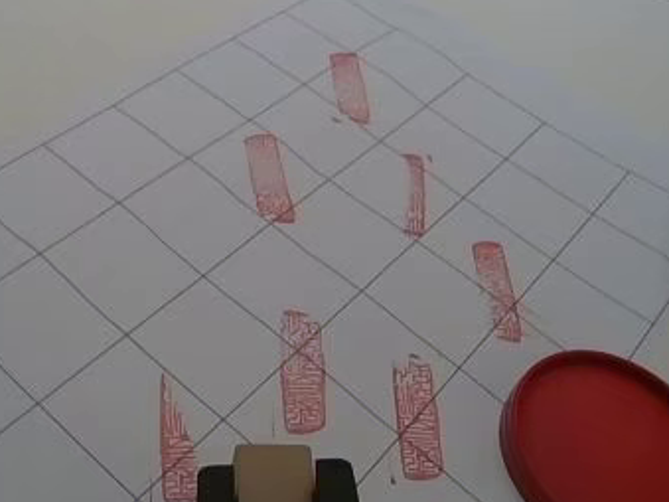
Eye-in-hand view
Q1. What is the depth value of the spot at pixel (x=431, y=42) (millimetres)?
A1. 368 millimetres

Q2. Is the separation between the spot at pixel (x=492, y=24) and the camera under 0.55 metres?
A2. yes

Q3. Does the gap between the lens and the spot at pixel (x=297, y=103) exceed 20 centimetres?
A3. yes

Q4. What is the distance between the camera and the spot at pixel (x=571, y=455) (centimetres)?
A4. 24.3 centimetres

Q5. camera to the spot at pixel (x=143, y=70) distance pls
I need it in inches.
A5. 12.4 inches

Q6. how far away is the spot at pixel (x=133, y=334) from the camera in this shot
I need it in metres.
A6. 0.239 metres

